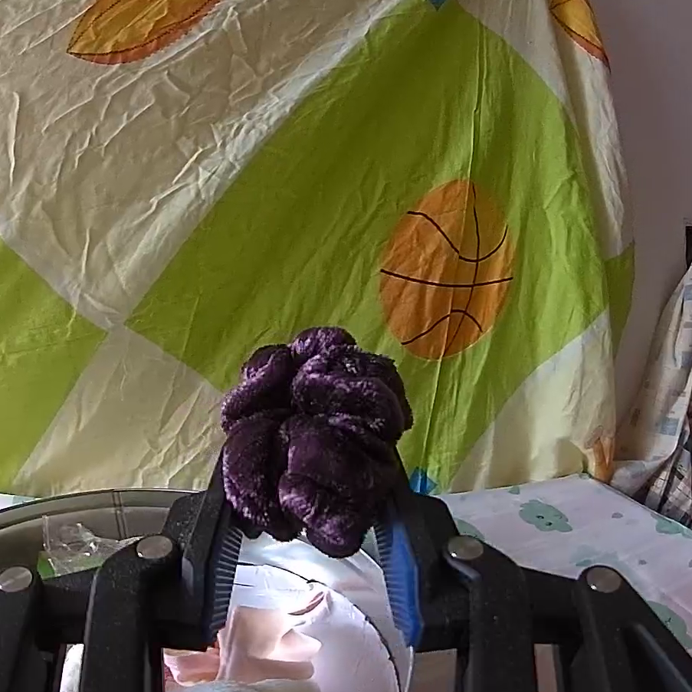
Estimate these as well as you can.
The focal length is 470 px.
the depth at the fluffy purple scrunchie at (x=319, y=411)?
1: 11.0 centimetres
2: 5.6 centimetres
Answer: 1
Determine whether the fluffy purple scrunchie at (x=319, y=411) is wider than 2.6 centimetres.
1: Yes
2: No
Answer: 1
